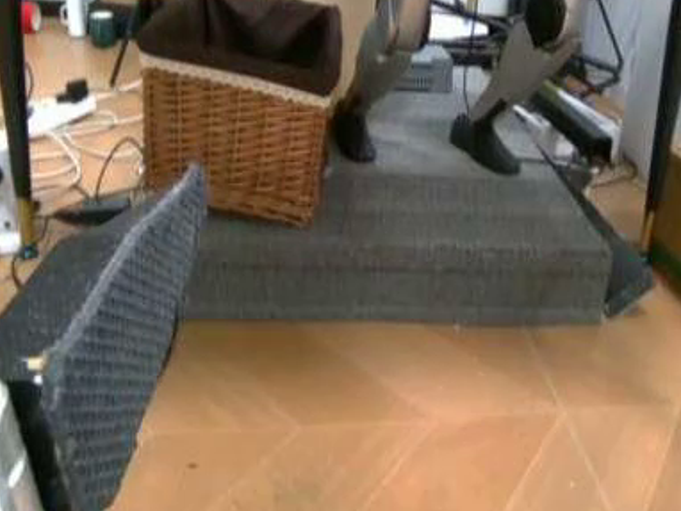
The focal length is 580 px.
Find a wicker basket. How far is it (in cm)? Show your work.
Position in the image: (250, 130)
Edge pixels: (145, 124), (321, 161)
Apparent size = sqrt((321 - 145)**2 + (161 - 124)**2) = 180 px
Real size ~ 29.1 cm
Depth = focal length * real size / apparent size = 580 * 29.1 / 180 = 93.8 cm
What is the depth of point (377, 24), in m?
1.087
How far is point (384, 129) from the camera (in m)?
1.385
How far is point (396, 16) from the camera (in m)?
1.037
